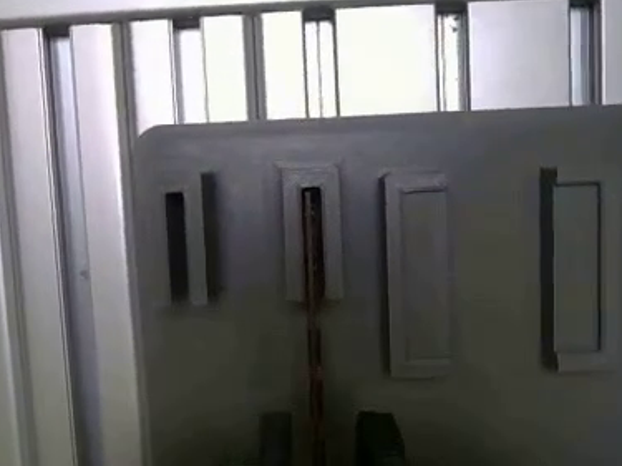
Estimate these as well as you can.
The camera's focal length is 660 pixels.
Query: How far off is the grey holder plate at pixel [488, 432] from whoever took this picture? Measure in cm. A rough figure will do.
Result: It's roughly 20 centimeters from the lens.
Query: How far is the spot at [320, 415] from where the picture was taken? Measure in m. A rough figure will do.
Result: 0.20 meters, roughly.
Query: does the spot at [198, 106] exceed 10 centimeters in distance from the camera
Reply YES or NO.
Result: YES.
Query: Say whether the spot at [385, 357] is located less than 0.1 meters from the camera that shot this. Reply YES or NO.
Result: NO.
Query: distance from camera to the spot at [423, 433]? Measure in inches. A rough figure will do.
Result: That's 8 inches.
